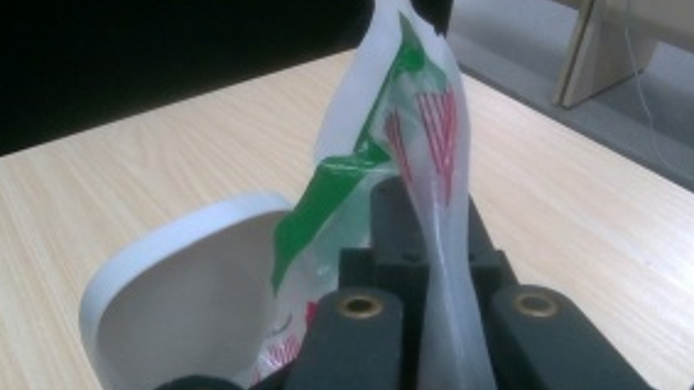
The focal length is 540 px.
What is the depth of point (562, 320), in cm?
6.9
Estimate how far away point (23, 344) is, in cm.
31.0
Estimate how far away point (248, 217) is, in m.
0.148
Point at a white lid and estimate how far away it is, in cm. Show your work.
Location: (180, 300)
Opposite edges: (84, 338), (268, 277)
Apparent span = √((268 − 84)² + (338 − 277)²) = 194 px
Actual span ≈ 5.5 cm
Depth = focal length × actual span / apparent span = 540 × 5.5 / 194 = 15.3 cm
